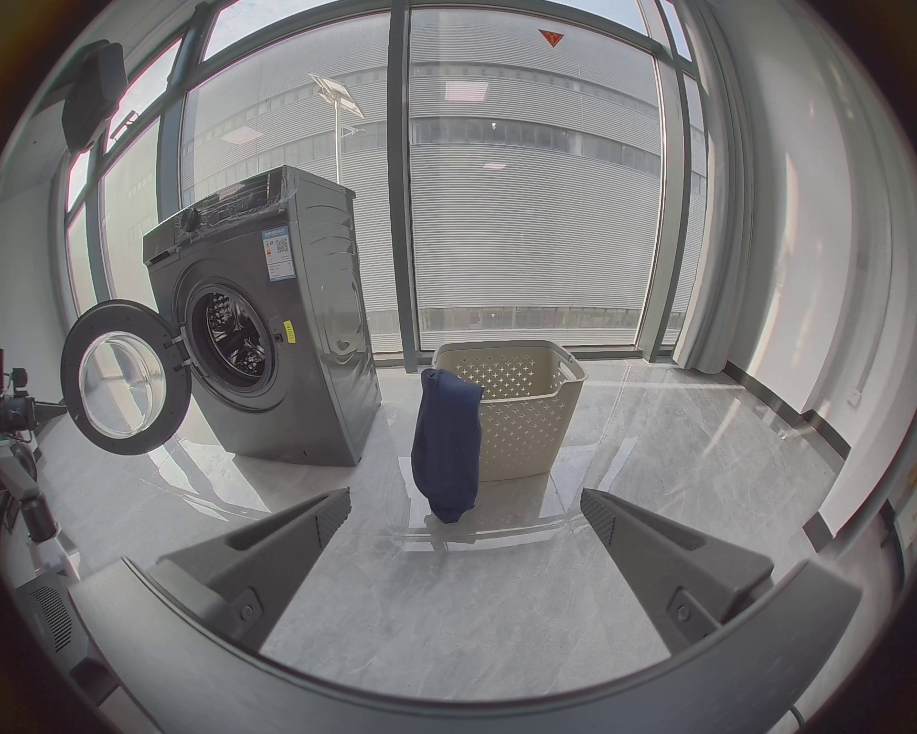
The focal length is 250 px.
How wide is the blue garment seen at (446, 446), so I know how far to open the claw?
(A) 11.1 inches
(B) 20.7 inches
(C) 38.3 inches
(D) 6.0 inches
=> D
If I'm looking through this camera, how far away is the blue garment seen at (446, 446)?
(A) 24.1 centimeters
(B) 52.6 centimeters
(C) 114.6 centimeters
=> B
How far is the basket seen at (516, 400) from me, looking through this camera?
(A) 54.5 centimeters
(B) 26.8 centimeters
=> A
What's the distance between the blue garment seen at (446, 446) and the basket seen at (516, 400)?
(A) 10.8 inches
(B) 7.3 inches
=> B
